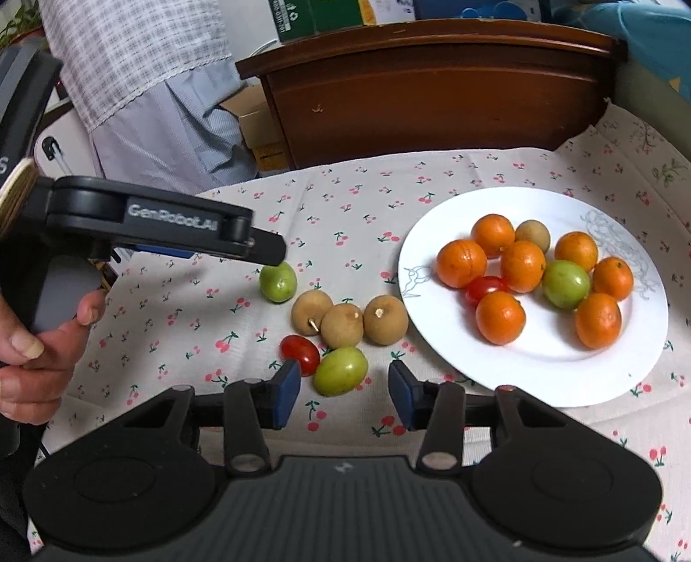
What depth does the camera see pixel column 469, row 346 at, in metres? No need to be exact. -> Roughly 0.17 m.
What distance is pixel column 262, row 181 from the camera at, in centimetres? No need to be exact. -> About 40 cm.
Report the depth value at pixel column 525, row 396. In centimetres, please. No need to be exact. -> Looks like 8 cm.
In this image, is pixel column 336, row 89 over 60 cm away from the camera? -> No
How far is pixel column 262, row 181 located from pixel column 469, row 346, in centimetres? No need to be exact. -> About 33 cm.
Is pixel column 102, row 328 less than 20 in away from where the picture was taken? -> Yes
